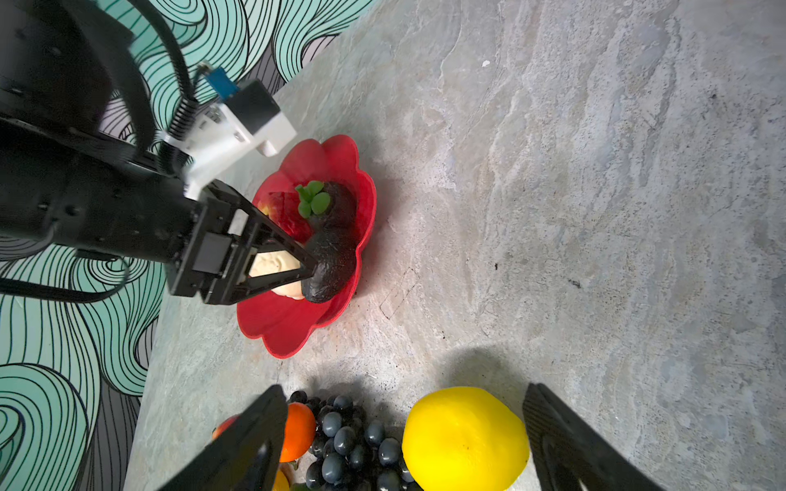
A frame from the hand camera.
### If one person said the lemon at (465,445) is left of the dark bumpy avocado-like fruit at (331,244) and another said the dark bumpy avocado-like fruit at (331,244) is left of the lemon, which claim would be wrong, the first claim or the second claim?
The first claim

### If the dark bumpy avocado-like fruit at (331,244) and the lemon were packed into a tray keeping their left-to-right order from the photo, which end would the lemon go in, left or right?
Right

